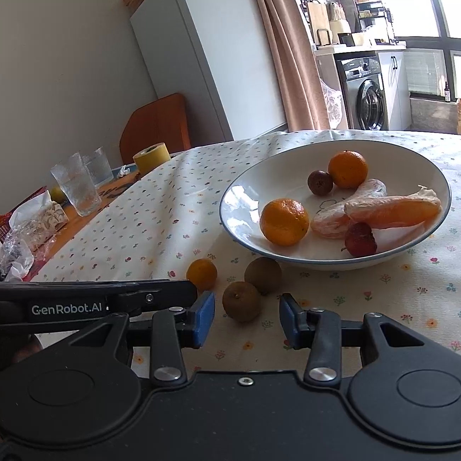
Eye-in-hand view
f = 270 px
The big peeled citrus segment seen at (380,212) stays where it is. Does the brown kiwi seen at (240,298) need to move up or down in the image to get there?
up
Moving the big peeled citrus segment so it sits at the yellow tape roll: farther from the camera, or closer to the camera?
farther
To get to the brown kiwi, must the yellow tape roll move right or left in the picture?
right
From the camera's view, does the yellow tape roll sit to the right or to the left of the red fruit seen at (359,240)?
left
Is the brown kiwi broader than 0.01 metres?
yes
Camera-relative depth: does the red fruit seen at (359,240) move closer or farther to get to the plate seen at (278,176)?
farther
